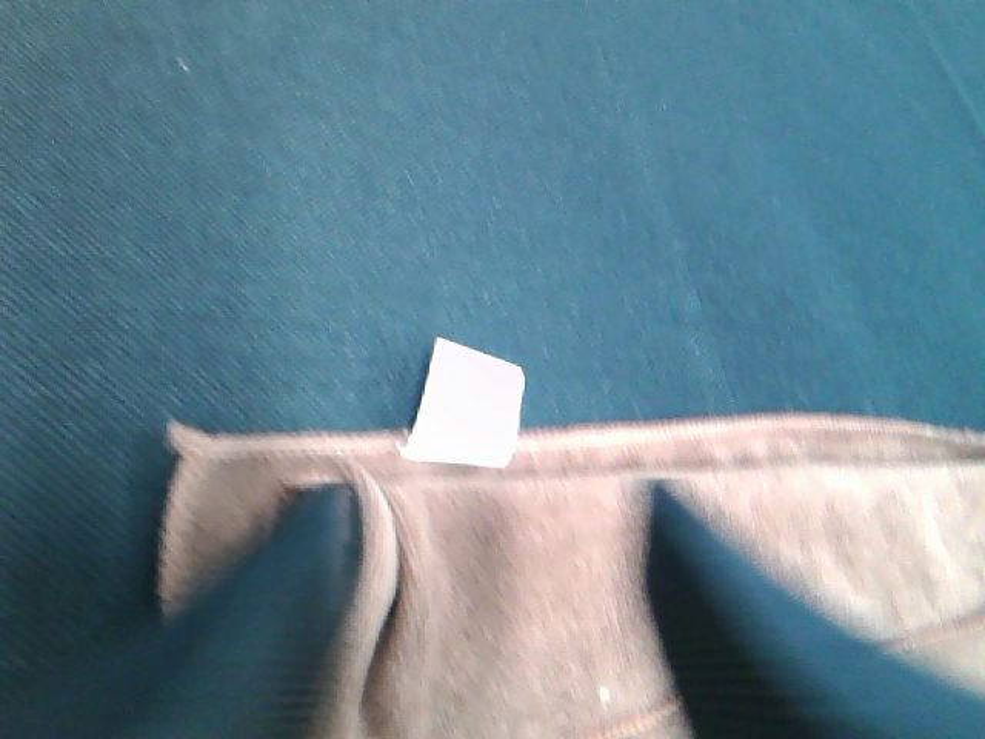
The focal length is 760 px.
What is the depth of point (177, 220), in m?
0.195
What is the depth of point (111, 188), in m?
0.191
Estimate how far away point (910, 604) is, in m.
0.264
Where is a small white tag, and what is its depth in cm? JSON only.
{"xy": [467, 424], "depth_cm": 21.0}
